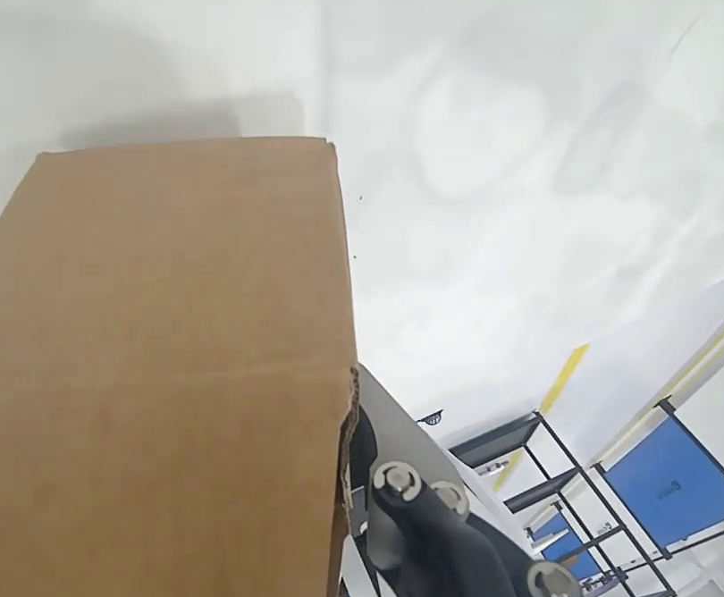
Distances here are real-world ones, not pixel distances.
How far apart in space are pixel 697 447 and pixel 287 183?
455.2cm

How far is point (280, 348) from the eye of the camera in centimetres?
6.6

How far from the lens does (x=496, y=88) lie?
185 mm

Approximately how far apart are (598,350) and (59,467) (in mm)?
2509

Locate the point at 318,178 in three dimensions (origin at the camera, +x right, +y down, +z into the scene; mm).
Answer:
(-10, -27, 102)

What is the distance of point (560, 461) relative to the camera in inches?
111.37

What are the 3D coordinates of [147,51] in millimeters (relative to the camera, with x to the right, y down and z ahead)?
(-59, -68, 123)

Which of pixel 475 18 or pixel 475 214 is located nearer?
pixel 475 18

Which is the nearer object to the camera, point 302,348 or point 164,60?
point 302,348

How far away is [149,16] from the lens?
11.9 cm

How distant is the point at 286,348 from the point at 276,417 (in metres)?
0.01

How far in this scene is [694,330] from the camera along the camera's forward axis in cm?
264.2

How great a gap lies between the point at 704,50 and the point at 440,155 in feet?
0.49

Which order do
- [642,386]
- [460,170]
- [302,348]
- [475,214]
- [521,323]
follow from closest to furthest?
[302,348]
[460,170]
[475,214]
[521,323]
[642,386]

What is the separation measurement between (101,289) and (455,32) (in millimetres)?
147

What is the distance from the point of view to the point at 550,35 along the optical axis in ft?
0.59

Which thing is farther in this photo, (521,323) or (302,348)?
(521,323)

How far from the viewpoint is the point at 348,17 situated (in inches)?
5.61

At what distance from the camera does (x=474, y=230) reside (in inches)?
9.51

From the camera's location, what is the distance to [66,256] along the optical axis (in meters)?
0.08

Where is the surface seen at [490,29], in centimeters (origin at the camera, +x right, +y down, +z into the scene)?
(4.6, -9.5, 16.7)

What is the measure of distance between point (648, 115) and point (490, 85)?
4.44 inches

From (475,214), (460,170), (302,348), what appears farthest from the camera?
(475,214)
